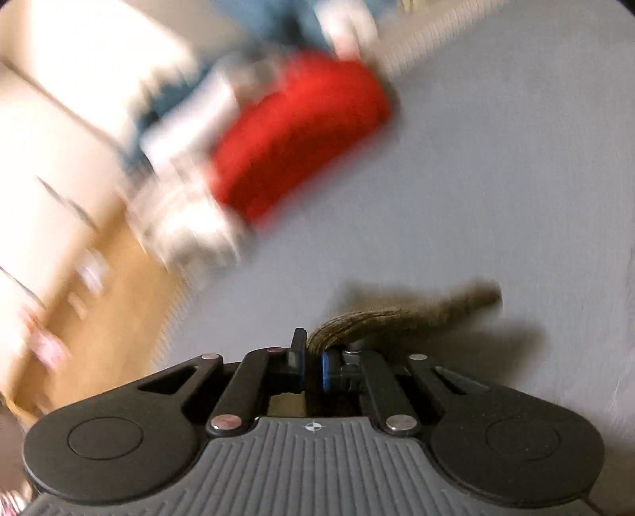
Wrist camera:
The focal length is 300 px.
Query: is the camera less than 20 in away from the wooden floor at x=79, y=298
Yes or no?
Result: no
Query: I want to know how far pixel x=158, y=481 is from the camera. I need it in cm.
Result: ~3.7 cm
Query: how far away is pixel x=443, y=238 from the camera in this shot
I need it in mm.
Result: ~319 mm
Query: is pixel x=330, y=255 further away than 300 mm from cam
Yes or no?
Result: yes
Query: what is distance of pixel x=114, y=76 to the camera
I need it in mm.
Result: ~1028 mm
